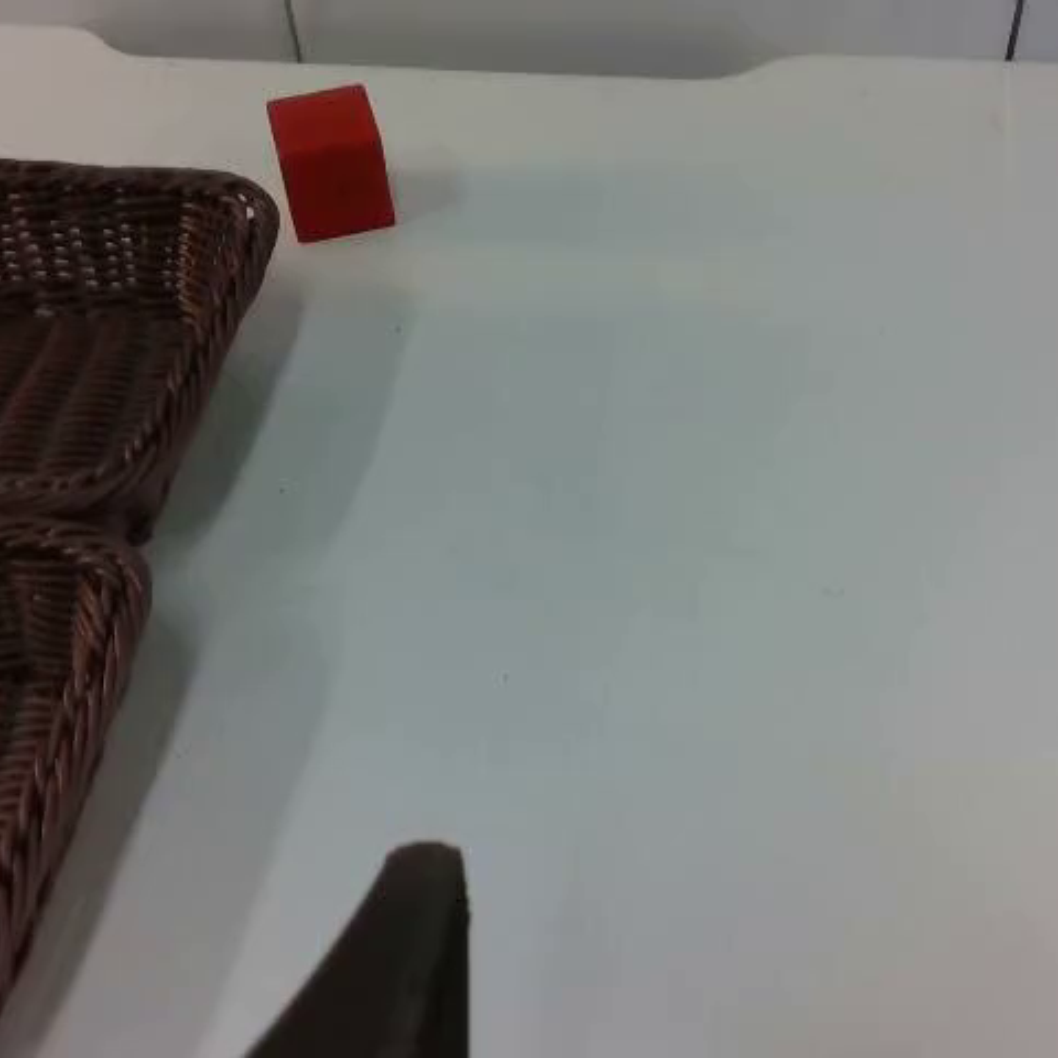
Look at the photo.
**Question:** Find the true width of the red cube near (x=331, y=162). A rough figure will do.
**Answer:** 5 centimetres

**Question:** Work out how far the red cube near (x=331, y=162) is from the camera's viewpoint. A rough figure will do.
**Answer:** 63 centimetres

